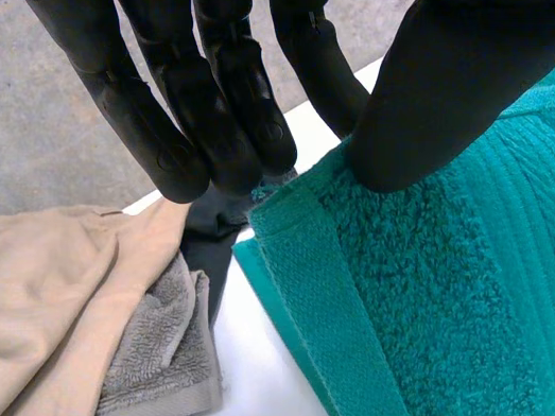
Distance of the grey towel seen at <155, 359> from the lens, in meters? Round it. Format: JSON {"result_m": 0.26}
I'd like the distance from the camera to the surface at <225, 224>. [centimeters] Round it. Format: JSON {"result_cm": 40}
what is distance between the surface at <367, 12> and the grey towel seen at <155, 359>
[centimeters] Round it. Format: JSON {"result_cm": 62}
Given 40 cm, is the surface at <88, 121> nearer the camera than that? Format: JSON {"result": false}
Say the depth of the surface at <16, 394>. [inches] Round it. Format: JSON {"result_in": 10}
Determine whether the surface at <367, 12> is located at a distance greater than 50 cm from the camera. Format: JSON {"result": true}
